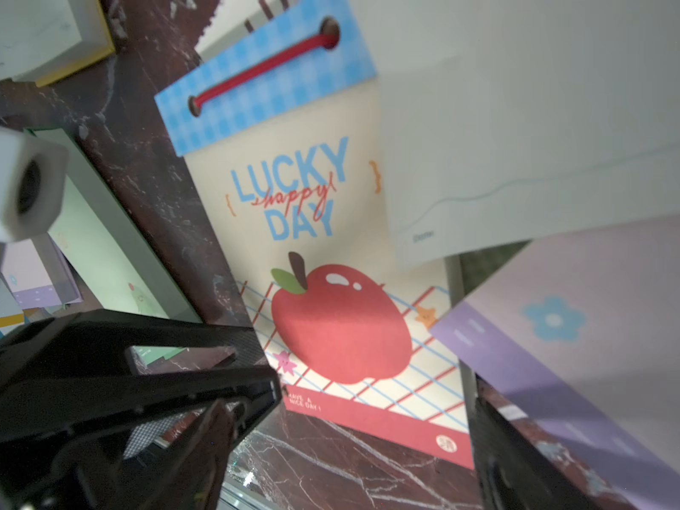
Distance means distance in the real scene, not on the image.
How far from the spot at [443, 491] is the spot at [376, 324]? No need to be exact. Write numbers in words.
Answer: ten centimetres
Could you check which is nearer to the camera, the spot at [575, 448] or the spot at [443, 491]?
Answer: the spot at [575, 448]
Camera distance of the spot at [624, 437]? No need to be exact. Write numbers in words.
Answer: seven centimetres
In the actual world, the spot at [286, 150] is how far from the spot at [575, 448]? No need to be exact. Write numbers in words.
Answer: twelve centimetres
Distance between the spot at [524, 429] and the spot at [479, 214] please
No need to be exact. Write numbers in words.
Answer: nine centimetres
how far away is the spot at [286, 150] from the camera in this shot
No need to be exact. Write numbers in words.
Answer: nine centimetres
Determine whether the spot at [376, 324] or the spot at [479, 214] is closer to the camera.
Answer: the spot at [479, 214]
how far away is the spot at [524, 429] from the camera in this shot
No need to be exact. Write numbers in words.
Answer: eleven centimetres
